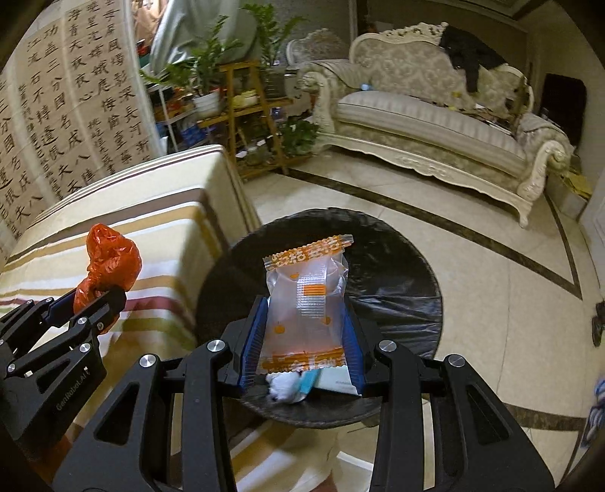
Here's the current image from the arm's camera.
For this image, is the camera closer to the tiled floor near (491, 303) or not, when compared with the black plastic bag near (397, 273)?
No
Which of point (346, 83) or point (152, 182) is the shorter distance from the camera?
point (152, 182)
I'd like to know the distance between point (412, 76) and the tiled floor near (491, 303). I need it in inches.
66.6
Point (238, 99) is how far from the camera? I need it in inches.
41.3
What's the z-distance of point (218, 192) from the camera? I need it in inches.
12.8
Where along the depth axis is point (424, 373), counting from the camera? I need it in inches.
2.5
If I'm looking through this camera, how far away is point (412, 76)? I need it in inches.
52.6
